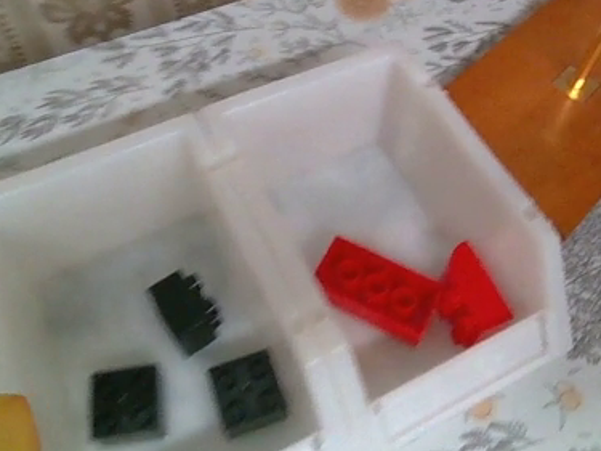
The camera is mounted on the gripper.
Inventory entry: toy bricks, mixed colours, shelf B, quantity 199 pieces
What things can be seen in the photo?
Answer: There are red and dark toy bricks, white bins, an orange-brown board, part of something yellow and a patterned cloth.
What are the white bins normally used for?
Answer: Holding and sorting small items
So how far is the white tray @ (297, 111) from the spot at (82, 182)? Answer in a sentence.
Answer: The actual distance between the white tray @ (297, 111) and the spot at (82, 182) is close to 115 mm.
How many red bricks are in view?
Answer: There are two red bricks.
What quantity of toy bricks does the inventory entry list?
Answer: 199 pieces
